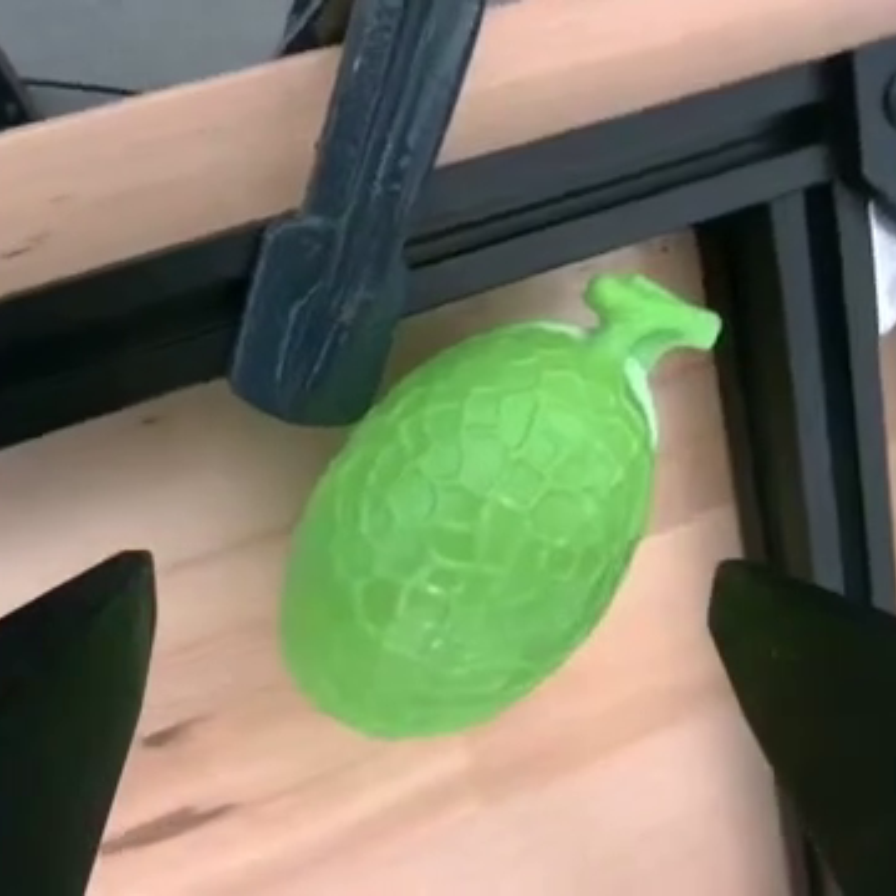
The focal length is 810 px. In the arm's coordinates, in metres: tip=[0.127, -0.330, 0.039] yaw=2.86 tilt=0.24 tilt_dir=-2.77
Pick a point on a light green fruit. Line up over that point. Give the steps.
Light green fruit: pixel (474, 548)
Going straight down, the gripper lands at: (417, 570)
Error right in the picture ≈ 0.008 m
Error up in the picture ≈ 0.003 m
Picture right, in the arm's axes = (cos(yaw), sin(yaw)) = (cos(2.86), sin(2.86)) = (-0.961, 0.278)
Picture up, in the arm's axes = (-sin(yaw), cos(yaw)) = (-0.278, -0.961)
Move = error right × picture right + error up × picture up = 0.008 × (-0.961, 0.278) + 0.003 × (-0.278, -0.961) = (-0.009, -0.001) m
Target = tip + move = (0.127, -0.330) + (-0.009, -0.001) = (0.118, -0.331) m
Length of the move = √((-0.009)² + (-0.001)²) = 0.009 m
Lined up already (within 0.02 m)? 0.009 < 0.02, so yes
